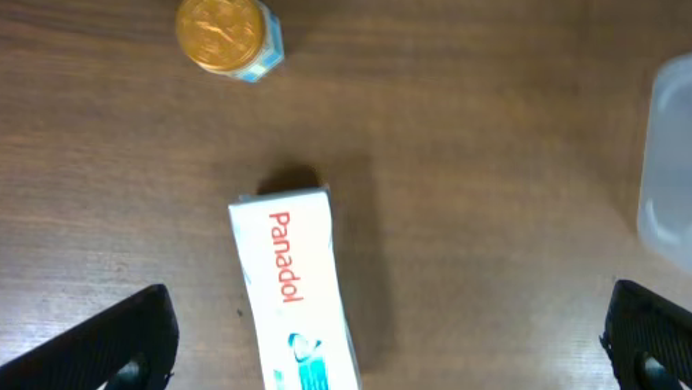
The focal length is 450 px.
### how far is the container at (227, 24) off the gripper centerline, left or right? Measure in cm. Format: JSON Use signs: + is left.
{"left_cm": 7.5}

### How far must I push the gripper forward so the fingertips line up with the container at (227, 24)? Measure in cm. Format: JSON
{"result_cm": 13.3}

